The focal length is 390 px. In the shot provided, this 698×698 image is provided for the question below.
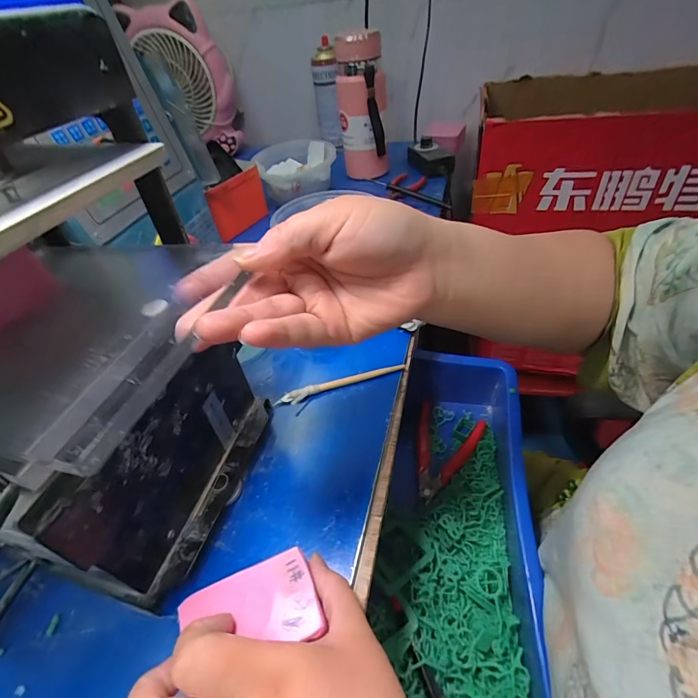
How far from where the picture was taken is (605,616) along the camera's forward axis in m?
0.17

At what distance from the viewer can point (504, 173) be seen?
565 millimetres

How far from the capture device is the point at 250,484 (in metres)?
0.29

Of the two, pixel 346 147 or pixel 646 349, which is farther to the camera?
pixel 346 147

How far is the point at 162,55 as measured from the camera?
0.72m

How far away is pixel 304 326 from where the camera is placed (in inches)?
7.39

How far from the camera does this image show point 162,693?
169 mm

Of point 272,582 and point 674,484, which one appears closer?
point 674,484

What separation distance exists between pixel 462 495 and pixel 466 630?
11.6 centimetres

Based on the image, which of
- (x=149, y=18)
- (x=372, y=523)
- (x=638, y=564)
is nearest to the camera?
(x=638, y=564)

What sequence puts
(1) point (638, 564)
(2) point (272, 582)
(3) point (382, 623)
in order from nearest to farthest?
(1) point (638, 564)
(2) point (272, 582)
(3) point (382, 623)

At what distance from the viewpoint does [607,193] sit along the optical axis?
54.9 centimetres

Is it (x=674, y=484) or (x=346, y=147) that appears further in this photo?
(x=346, y=147)

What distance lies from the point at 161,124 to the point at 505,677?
584mm

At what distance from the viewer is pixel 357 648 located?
0.18 m

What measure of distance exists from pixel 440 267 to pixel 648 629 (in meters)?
0.18

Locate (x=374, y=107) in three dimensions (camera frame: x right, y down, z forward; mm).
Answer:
(41, -380, 607)

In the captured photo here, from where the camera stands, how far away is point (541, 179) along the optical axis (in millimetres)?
562

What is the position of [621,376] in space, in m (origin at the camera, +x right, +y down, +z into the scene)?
(0.208, 0.021, 0.295)

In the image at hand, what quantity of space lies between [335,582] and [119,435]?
15.2 centimetres

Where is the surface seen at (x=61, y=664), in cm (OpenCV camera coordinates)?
(-16.5, 18.1, 22.1)

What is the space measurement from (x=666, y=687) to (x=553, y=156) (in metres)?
0.60

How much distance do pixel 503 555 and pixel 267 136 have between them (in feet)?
3.92
